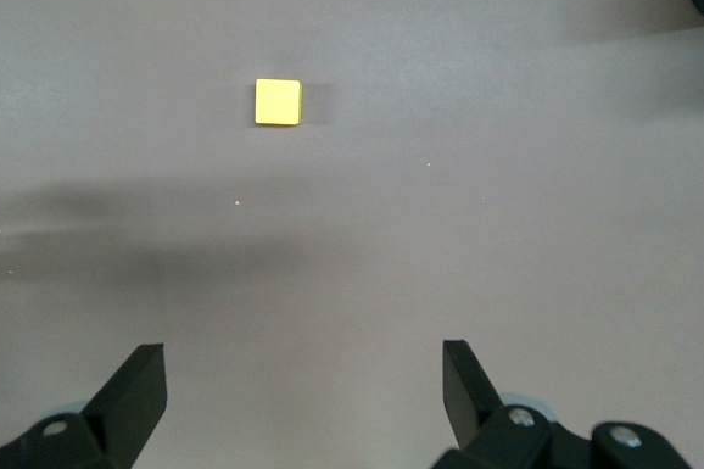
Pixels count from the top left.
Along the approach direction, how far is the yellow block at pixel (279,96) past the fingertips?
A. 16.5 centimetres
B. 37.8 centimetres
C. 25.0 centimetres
B.
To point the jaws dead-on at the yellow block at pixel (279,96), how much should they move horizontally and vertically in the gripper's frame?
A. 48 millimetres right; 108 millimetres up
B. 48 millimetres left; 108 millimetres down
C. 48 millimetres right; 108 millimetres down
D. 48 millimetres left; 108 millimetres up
D.
